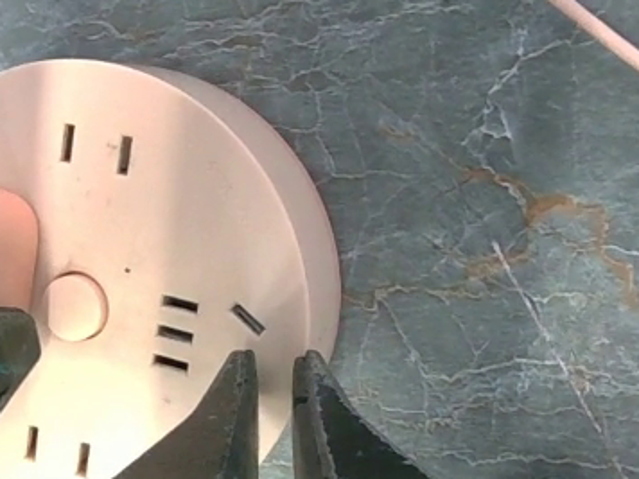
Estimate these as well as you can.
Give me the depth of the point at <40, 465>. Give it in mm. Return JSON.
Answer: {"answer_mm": 164}
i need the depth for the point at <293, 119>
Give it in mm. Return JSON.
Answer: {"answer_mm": 174}
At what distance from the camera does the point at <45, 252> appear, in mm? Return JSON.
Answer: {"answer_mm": 157}
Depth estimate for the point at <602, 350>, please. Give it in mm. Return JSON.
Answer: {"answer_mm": 165}
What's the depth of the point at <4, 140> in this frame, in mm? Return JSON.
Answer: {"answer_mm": 157}
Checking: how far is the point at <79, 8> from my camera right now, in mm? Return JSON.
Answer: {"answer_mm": 182}
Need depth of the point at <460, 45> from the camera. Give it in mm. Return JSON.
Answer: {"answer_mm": 164}
